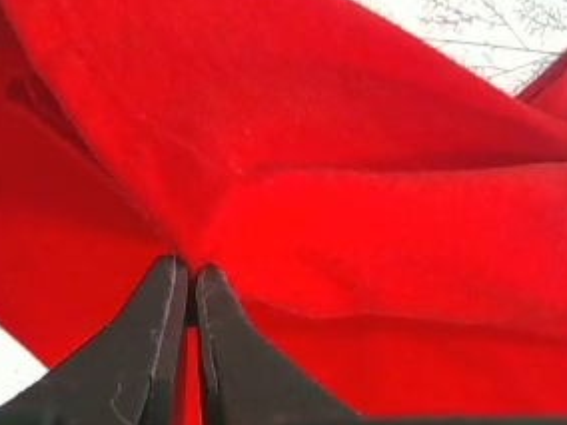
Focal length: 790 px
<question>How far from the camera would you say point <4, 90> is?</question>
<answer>26.2 centimetres</answer>
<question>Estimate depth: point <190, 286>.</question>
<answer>12.9 centimetres</answer>
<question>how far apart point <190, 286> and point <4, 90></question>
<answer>16.5 centimetres</answer>
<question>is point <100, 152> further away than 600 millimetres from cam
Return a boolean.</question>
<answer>false</answer>
